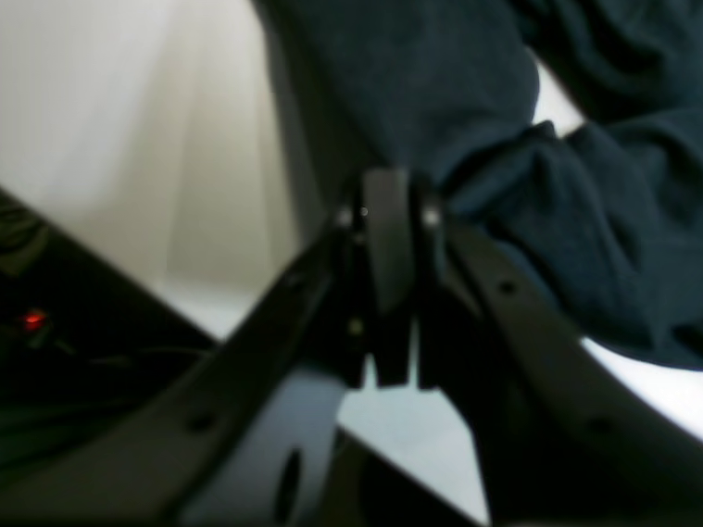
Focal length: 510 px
How much more depth does the surface at [70, 117] have than the surface at [218, 368]? (in cm) Roughly is fine. -> Approximately 12 cm.
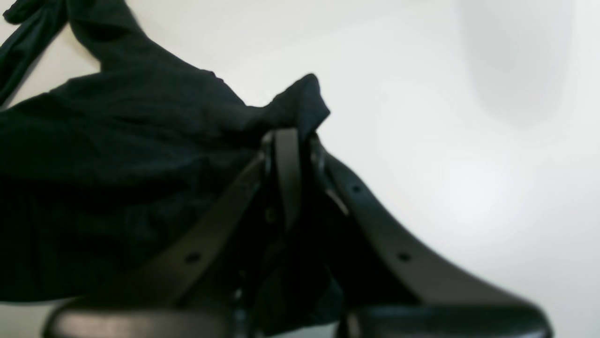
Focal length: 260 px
How much more depth does the surface at [7, 14] have than the surface at [454, 216]? (in cm) Roughly is fine. -> Approximately 9 cm.
